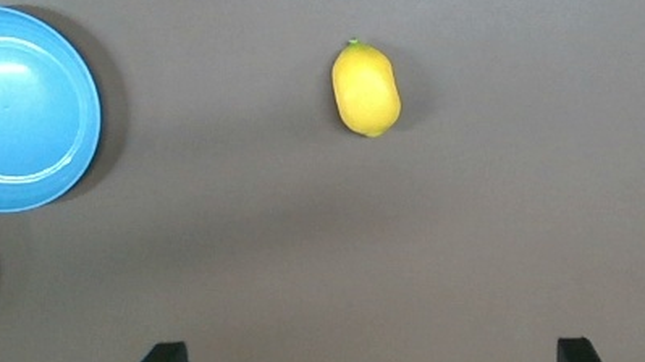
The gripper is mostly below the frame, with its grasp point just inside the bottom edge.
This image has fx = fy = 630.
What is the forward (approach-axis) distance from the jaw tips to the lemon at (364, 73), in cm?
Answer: 40.6 cm
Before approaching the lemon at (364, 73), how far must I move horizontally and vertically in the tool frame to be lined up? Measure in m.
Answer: 0.032 m to the left, 0.055 m up
